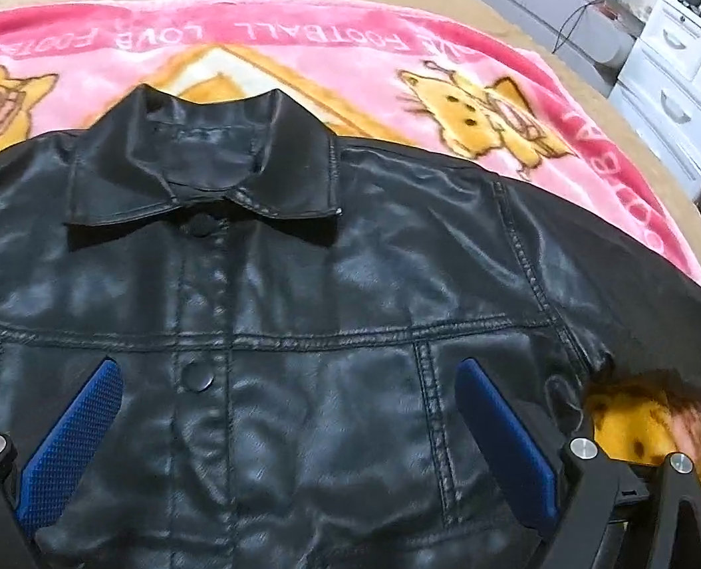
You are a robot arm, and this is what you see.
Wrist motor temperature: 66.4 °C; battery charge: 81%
1. in the picture how much farther away point 155,6 is than the pink blanket located at 153,43
Answer in cm. No need to be exact.
Looks like 6 cm.
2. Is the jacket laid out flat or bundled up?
It is laid out flat with its front facing up.
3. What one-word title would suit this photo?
Jacket
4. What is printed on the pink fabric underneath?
It has yellow cartoon animals and lettering that includes the words LOVE and FOOTBALL.
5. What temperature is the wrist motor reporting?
66.4 °C
6. Depth estimate for the black leather jacket located at 221,302, please. Answer in cm. No need to be exact.
It's 22 cm away.
